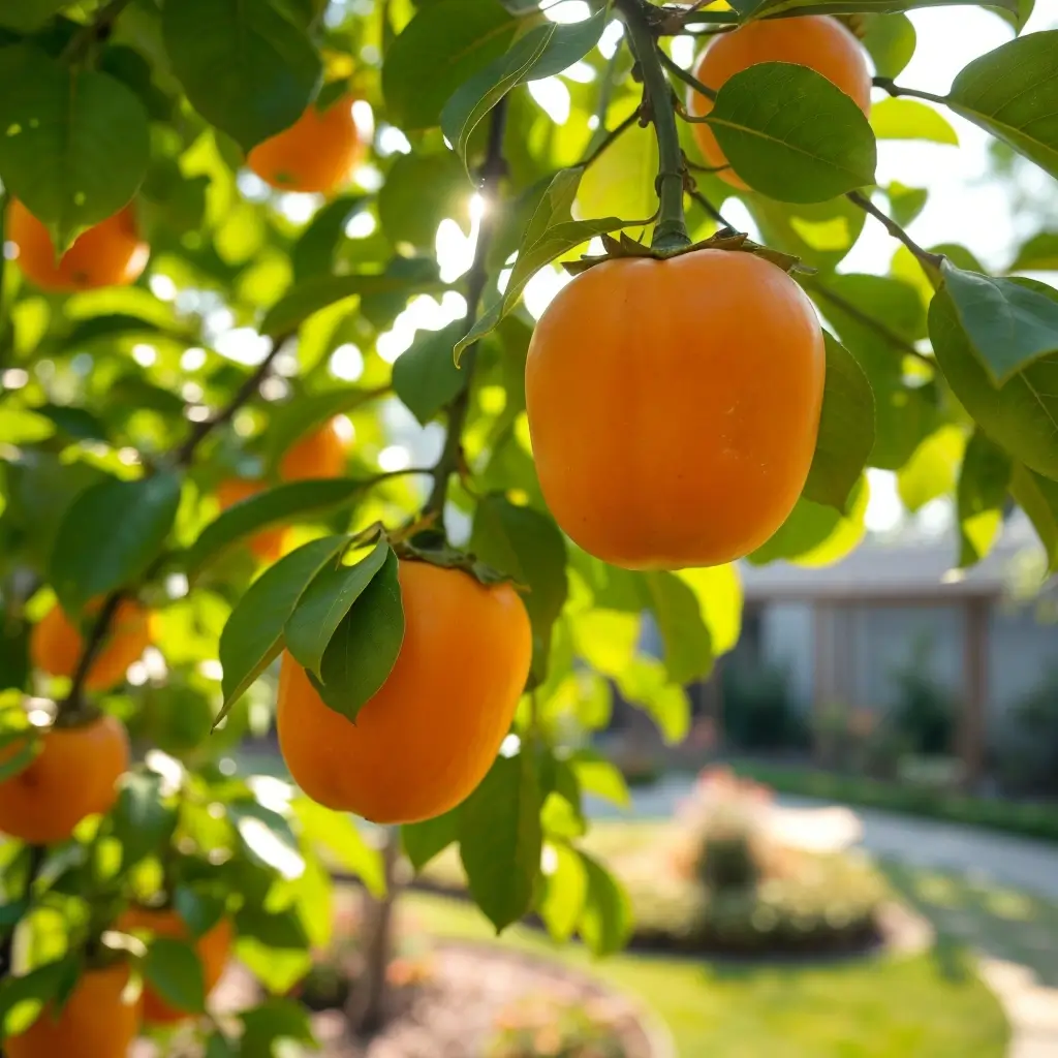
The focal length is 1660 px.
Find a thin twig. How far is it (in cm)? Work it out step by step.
Position in the image: (474, 305)
Endpoints: (439, 515), (505, 101)
Size in the image = sqrt((505 - 439)**2 + (515 - 101)**2) = 419 px
Actual size ~ 12.8 cm
Depth = focal length * actual size / size in the image = 1660 * 12.8 / 419 = 50.7 cm
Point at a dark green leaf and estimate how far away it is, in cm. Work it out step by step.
Position in the image: (525, 563)
Endpoints: (499, 495), (546, 675)
Size in the image = sqrt((546 - 499)**2 + (675 - 495)**2) = 186 px
Actual size ~ 5.7 cm
Depth = focal length * actual size / size in the image = 1660 * 5.7 / 186 = 50.9 cm
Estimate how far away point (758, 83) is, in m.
0.415
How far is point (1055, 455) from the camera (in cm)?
39.3
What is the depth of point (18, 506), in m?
0.663
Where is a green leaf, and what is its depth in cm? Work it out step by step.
Position in the image: (541, 247)
Endpoints: (457, 363), (582, 170)
Size in the image = sqrt((582 - 457)**2 + (363 - 170)**2) = 230 px
Actual size ~ 5.2 cm
Depth = focal length * actual size / size in the image = 1660 * 5.2 / 230 = 37.5 cm
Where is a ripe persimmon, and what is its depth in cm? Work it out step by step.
Position in the image: (675, 405)
Endpoints: (621, 564), (729, 253)
Size in the image = sqrt((729 - 621)**2 + (564 - 253)**2) = 329 px
Actual size ~ 7.5 cm
Depth = focal length * actual size / size in the image = 1660 * 7.5 / 329 = 37.8 cm
